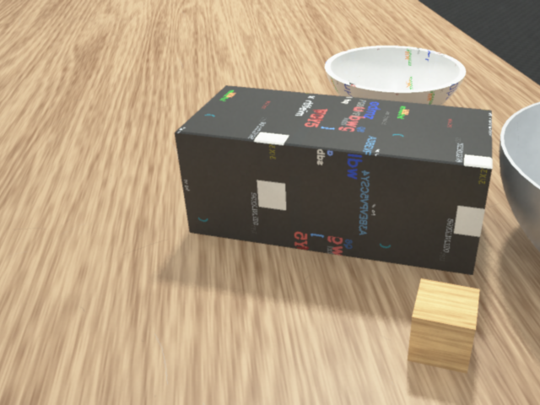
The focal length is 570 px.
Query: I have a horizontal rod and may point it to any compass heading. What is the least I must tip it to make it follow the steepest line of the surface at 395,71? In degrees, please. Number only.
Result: 52
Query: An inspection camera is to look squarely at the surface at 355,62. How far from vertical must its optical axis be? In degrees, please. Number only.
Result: 64
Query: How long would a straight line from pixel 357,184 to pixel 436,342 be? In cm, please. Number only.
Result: 8.6
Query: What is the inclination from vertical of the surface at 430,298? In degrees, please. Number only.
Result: 90
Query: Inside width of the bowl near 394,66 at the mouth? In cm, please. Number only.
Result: 10.2
